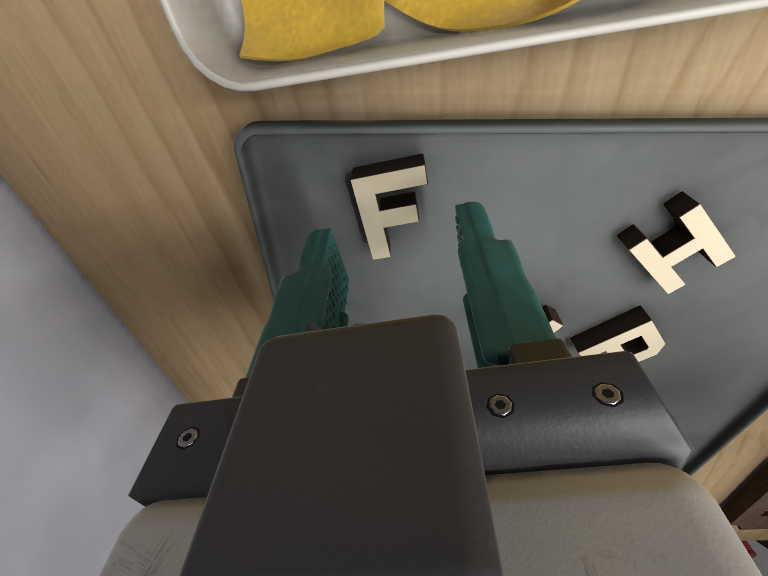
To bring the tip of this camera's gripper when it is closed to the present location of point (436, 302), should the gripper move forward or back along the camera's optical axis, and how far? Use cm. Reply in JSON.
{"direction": "forward", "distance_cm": 9.0}

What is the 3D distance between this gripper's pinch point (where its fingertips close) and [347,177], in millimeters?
58

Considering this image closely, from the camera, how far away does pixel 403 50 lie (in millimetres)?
133

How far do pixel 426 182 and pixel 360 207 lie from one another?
0.113 ft

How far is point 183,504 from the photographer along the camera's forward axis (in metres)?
0.065

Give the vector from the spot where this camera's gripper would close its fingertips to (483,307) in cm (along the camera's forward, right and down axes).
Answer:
(-5.7, 2.1, 2.3)

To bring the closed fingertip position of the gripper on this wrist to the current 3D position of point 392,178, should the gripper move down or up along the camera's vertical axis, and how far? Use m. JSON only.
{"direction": "up", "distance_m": 0.034}

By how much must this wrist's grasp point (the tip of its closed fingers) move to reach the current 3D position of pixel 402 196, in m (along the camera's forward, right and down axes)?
(0.038, 0.004, -0.030)

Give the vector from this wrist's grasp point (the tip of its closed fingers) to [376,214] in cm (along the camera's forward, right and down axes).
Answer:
(3.2, -1.0, -1.9)

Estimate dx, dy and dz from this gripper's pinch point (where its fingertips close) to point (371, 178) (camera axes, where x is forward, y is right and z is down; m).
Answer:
(0.020, -0.012, -0.034)

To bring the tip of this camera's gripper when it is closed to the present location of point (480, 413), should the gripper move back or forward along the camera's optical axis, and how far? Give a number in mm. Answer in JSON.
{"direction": "back", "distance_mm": 91}

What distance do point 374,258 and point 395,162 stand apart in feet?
0.171

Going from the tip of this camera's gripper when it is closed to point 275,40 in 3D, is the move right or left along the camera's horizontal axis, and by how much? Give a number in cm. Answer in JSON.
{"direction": "left", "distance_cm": 4.8}

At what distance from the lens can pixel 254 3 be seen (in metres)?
0.146

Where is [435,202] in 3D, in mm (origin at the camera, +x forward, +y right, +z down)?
(201, 28, -46)

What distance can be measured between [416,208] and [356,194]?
0.030 m

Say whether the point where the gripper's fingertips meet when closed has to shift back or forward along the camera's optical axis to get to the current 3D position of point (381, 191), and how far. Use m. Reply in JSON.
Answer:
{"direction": "forward", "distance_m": 0.025}

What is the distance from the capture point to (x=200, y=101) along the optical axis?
174 mm

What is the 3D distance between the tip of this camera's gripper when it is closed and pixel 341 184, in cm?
5.9

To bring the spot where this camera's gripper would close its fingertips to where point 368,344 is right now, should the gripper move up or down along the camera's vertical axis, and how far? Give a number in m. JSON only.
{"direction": "down", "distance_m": 0.026}
